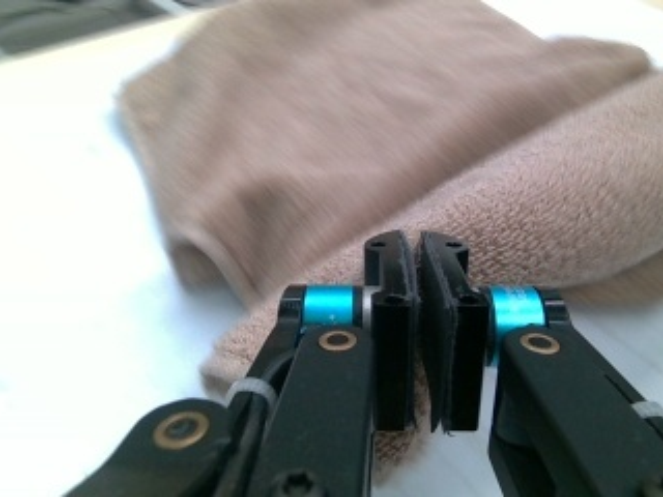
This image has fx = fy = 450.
What's the depth to the spot at column 384, row 348? Round it.

Roughly 8 cm

Please determine whether the spot at column 570, row 406 is closer to the camera than the spot at column 96, row 346. Write 1 for yes and 0 for no.

1

Length of the straight line joining the spot at column 96, row 346 and the spot at column 411, row 344? Round it.

Roughly 16 cm

Estimate the true distance between the spot at column 587, row 344 and the spot at column 38, row 38. Round it.

Roughly 189 cm

So how far away from us is the spot at column 284, row 214 in this picture? Round it.

Roughly 22 cm

Next: the spot at column 587, row 344 or the spot at column 38, row 38, which is closer to the camera?

The spot at column 587, row 344

Compute the depth of the spot at column 411, row 344 in camera coordinates. Round it.

Roughly 8 cm

Not the pixel distance, the real one: how far is the spot at column 570, row 406 from the spot at column 284, row 214? Round it.

Roughly 18 cm

